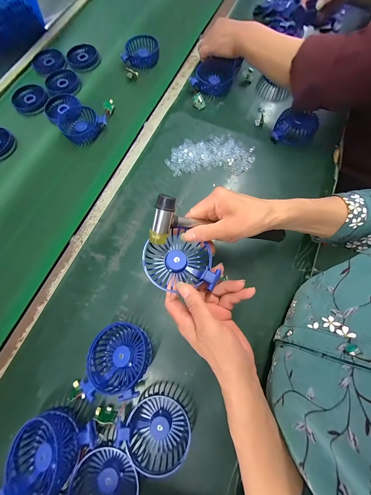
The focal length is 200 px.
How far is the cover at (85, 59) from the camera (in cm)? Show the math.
Edge pixels: (66, 58), (100, 58)
Physical span ≈ 9.6 cm
Span in the image = 100 - 66 = 34 px
Distance from the camera = focal length × physical span / span in the image = 200 × 9.6 / 34 = 56.5 cm
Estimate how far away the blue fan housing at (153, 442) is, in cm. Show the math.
Edge pixels: (158, 395), (158, 478)
Physical span ≈ 11.8 cm
Span in the image = 478 - 395 = 83 px
Distance from the camera = focal length × physical span / span in the image = 200 × 11.8 / 83 = 28.4 cm
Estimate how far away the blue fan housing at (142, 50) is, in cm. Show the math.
Edge pixels: (121, 54), (159, 54)
Physical span ≈ 10.2 cm
Span in the image = 159 - 121 = 38 px
Distance from the camera = focal length × physical span / span in the image = 200 × 10.2 / 38 = 53.7 cm
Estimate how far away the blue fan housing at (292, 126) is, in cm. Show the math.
Edge pixels: (273, 126), (318, 126)
Physical span ≈ 9.9 cm
Span in the image = 318 - 273 = 45 px
Distance from the camera = focal length × physical span / span in the image = 200 × 9.9 / 45 = 44.0 cm
